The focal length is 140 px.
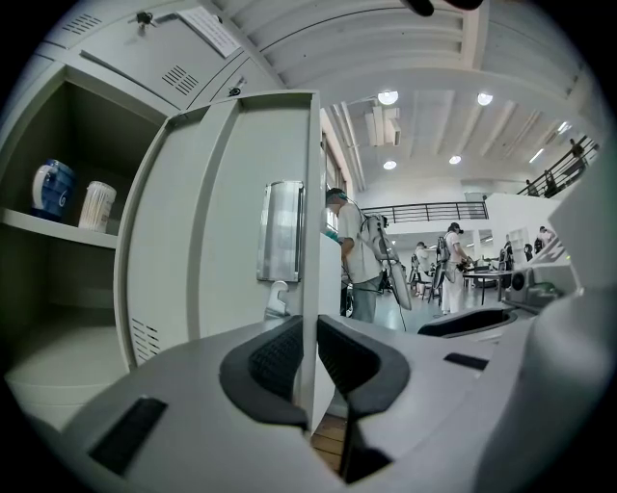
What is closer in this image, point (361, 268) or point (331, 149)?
point (361, 268)

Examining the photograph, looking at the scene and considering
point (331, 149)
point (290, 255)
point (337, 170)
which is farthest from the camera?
point (337, 170)

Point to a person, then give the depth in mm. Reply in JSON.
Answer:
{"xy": [354, 255], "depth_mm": 1033}

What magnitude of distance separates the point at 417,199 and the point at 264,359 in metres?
5.617

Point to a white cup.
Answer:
(95,205)

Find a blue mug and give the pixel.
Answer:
[54, 190]

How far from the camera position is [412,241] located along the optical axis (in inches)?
167.38

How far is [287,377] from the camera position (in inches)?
3.04

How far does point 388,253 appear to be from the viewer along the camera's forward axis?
94.6 centimetres

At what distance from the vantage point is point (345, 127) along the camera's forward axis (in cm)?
308.7

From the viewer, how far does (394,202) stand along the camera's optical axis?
4448mm

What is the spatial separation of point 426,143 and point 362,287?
504.7 cm

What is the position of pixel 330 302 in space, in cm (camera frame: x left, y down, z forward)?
(-11.0, 28.9, 70.2)

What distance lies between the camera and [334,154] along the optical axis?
12.431 ft

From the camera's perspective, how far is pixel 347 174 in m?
4.491

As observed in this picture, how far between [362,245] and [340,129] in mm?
3756

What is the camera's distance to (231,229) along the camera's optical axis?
138 millimetres

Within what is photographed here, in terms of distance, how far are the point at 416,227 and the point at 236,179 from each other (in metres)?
5.258

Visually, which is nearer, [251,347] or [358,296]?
[251,347]

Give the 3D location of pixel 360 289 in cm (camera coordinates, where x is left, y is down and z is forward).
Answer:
(-38.7, 32.8, 103.2)
